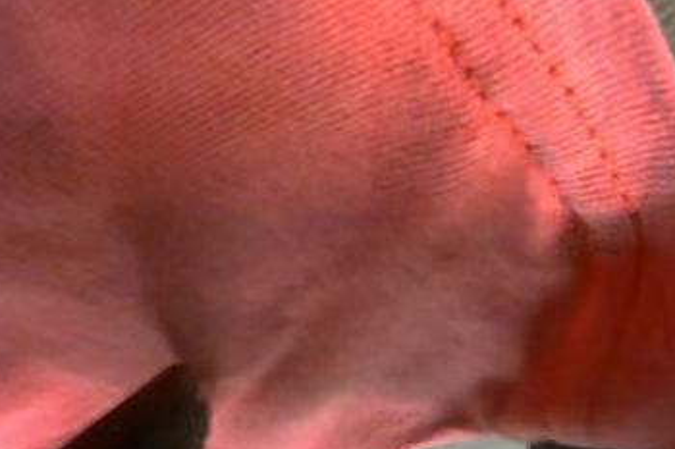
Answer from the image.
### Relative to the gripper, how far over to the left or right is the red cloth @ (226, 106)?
left by 0.5 inches

